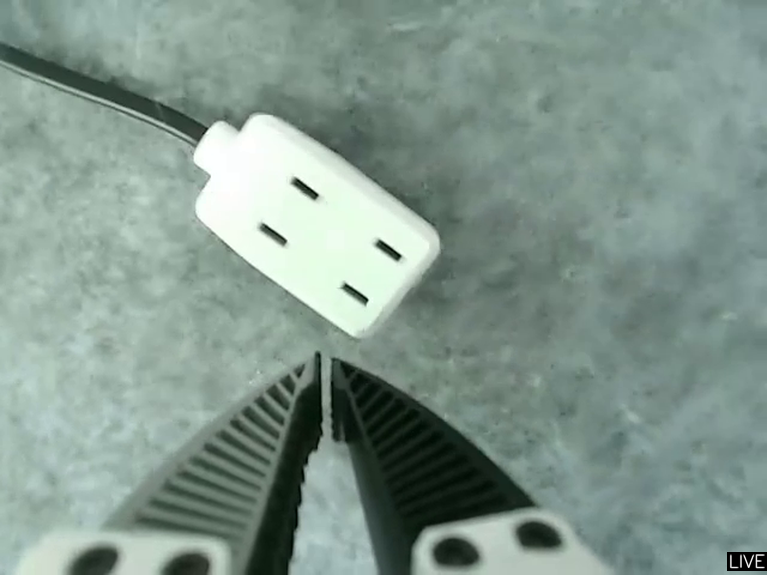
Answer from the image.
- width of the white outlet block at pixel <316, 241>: 0.029 metres
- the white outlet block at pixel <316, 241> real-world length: 0.051 metres
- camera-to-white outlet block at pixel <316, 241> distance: 0.111 metres
